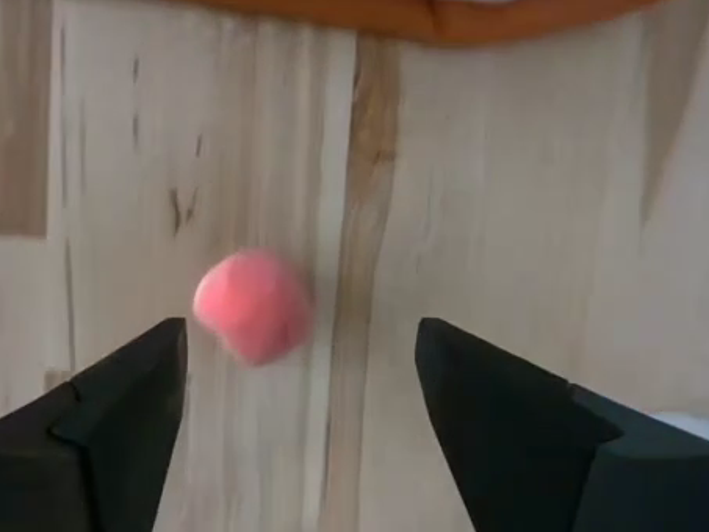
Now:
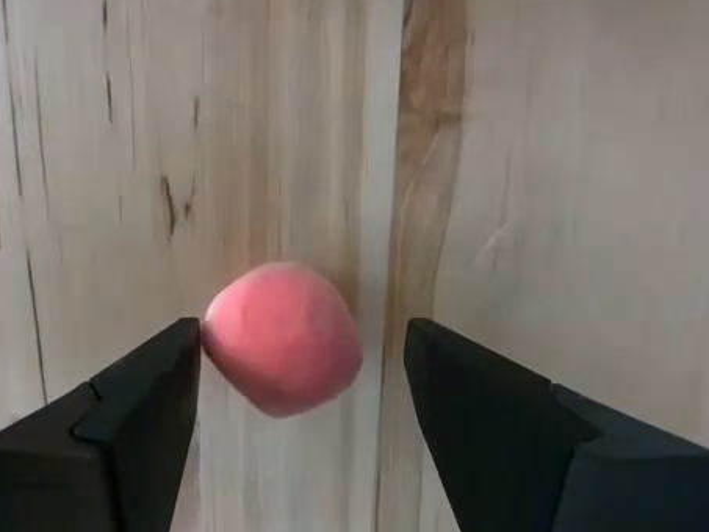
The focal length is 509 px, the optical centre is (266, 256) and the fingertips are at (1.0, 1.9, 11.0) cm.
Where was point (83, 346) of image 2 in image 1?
[106, 314]
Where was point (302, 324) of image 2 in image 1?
[269, 300]
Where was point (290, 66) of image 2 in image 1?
[269, 112]
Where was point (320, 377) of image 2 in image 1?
[283, 334]
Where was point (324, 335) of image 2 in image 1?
[287, 306]
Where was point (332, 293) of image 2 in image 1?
[294, 277]
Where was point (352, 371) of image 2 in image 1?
[308, 334]
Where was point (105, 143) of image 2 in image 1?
[130, 164]
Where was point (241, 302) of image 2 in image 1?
[227, 281]
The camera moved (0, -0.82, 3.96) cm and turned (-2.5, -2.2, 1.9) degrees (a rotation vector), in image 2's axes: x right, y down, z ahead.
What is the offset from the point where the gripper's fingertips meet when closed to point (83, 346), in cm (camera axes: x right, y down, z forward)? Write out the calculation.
Same point in image 1: (106, 314)
Lens distortion: small
Without the rotation = (106, 314) rotated by (2.5, 2.2, -1.9) degrees = (129, 296)
Shift in y = 296 − 346 = -50 px
Pixels from centre = 296 − 256 = 40 px
Depth = (focal length × move down − pixels from centre × move ahead) ÷ shift = (509 × (-0.82) − 40 × 3.96) ÷ (-50) = (-417.38 − 158.4) ÷ (-50) = -575.78 ÷ (-50) = 11.5 cm
Right of the camera = (x − centre x) × depth ÷ focal length = (83 − 266) × 11.5 ÷ 509 = -4.1 cm
Down from the camera = (y − centre y) × depth ÷ focal length = (346 − 256) × 11.5 ÷ 509 = 2.0 cm
From the fingertips = (right, down, depth) − fingertips = (-4.1, 2.0, 11.5) − (1.0, 1.9, 11.0) = (-5.1, 0.1, 0.5) cm
Between the fingers? no
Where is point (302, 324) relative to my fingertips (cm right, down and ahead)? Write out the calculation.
Same point in image 1: (269, 300)
Lens distortion: small
Without the rotation = (269, 300) rotated by (2.5, 2.2, -1.9) degrees = (290, 277)
Shift in y = 277 − 324 = -47 px
Pixels from centre = 277 − 256 = 21 px
Depth = (focal length × move down − pixels from centre × move ahead) ÷ shift = (509 × (-0.82) − 21 × 3.96) ÷ (-47) = (-417.38 − 83.16) ÷ (-47) = -500.54 ÷ (-47) = 10.6 cm
Right of the camera = (x − centre x) × depth ÷ focal length = (302 − 266) × 10.6 ÷ 509 = 0.7 cm
Down from the camera = (y − centre y) × depth ÷ focal length = (324 − 256) × 10.6 ÷ 509 = 1.4 cm
From the fingertips = (right, down, depth) − fingertips = (0.7, 1.4, 10.6) − (1.0, 1.9, 11.0) = (-0.3, -0.5, -0.4) cm
Between the fingers? yes
